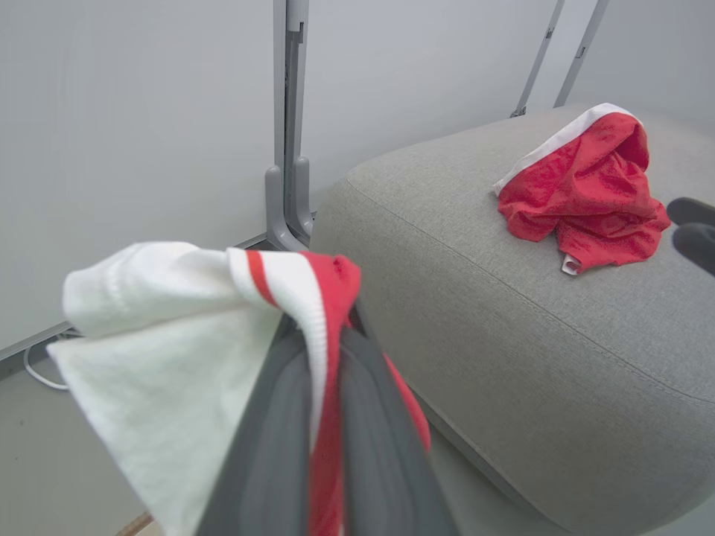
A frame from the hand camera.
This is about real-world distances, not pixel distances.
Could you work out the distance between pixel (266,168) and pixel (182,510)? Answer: 71.3 cm
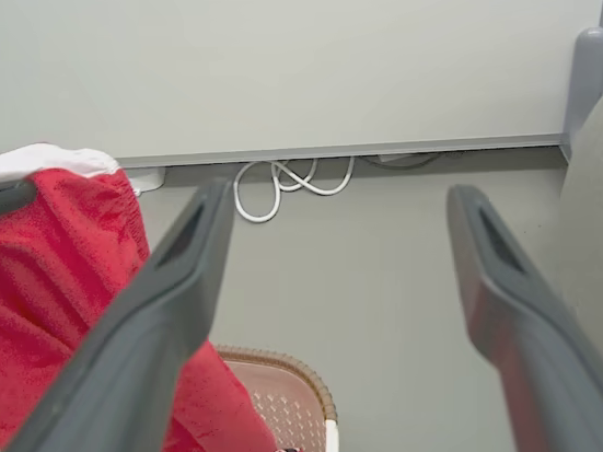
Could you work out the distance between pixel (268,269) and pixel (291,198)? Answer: 14.7 cm
